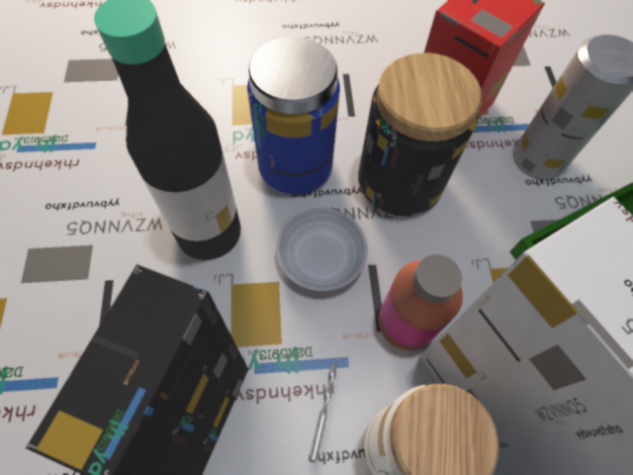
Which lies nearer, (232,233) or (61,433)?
(61,433)

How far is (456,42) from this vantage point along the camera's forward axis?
40.7 cm

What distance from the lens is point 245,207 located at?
1.484 feet

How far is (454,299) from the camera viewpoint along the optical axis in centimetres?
32.6

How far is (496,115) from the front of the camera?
51.1cm

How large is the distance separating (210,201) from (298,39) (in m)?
0.146

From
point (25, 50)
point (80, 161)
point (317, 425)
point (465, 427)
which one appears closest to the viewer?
point (465, 427)

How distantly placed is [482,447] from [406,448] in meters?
0.040

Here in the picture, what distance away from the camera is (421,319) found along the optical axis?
328mm

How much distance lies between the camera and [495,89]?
18.66 inches

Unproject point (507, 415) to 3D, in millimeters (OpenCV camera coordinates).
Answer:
(120, 112, 299)

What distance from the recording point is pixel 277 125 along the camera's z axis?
367mm

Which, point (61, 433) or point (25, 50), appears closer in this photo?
point (61, 433)

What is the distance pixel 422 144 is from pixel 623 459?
0.745ft

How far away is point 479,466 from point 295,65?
291 mm

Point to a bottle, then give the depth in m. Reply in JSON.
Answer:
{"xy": [421, 302], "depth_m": 0.322}

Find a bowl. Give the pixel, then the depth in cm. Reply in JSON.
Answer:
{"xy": [321, 249], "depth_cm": 43.0}

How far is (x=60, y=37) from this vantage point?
1.790 feet

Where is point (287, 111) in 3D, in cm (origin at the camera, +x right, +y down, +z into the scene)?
(-2.2, -9.4, 35.4)
